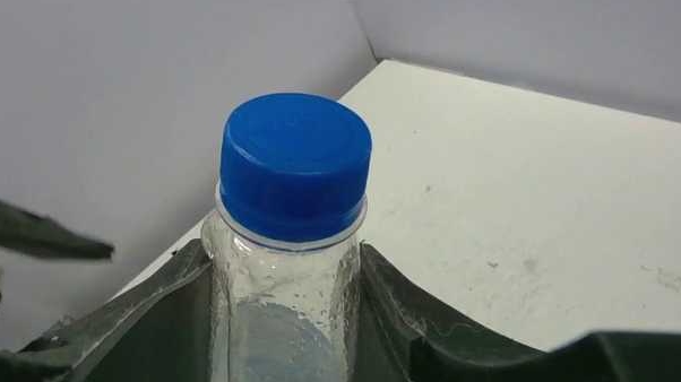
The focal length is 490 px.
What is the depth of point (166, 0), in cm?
72.9
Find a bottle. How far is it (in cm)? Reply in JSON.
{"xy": [278, 239], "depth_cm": 10.1}
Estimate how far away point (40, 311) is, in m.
0.79
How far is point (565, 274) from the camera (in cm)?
50.5
